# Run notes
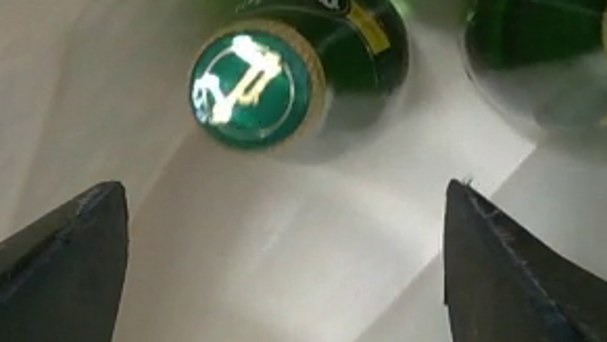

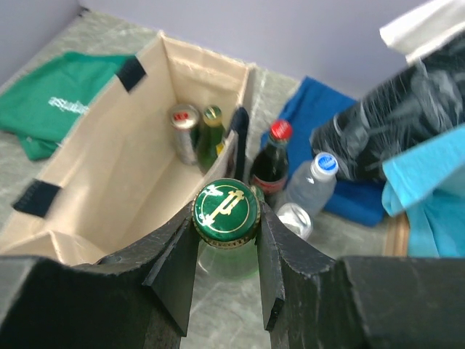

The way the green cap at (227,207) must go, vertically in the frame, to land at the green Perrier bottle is up.
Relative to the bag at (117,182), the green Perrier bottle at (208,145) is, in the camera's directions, 6 inches to the right, 2 inches up and 1 inch forward.
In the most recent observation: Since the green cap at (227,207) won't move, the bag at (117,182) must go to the right in the image to meet it.
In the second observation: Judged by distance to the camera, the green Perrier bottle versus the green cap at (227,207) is farther.
